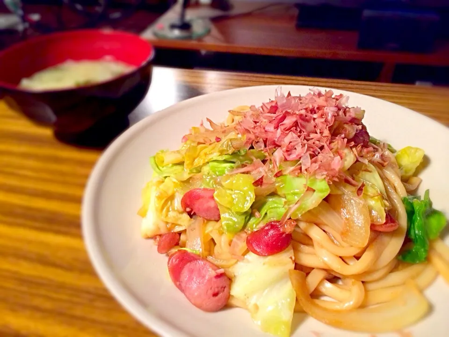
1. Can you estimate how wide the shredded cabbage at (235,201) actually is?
2.2cm
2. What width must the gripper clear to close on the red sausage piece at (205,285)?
2.3cm
